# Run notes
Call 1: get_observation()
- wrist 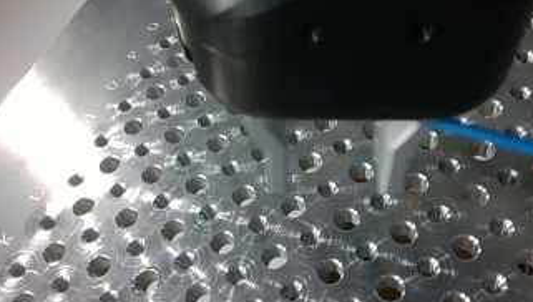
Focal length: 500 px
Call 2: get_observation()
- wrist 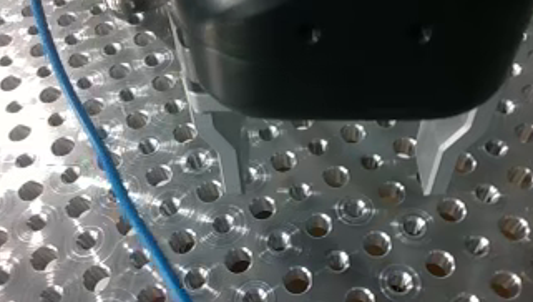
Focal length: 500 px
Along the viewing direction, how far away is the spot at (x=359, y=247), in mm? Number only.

161

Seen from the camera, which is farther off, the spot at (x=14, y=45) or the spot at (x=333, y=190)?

spot at (x=14, y=45)

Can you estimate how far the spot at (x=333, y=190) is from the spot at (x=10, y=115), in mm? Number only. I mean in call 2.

131

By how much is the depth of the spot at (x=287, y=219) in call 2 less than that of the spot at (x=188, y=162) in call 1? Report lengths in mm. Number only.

36

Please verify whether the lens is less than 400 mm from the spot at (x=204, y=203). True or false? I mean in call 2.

True.

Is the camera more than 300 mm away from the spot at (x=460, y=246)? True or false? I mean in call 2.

False.

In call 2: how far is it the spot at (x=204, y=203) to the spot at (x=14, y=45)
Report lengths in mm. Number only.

122

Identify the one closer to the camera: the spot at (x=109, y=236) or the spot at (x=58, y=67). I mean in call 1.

spot at (x=109, y=236)

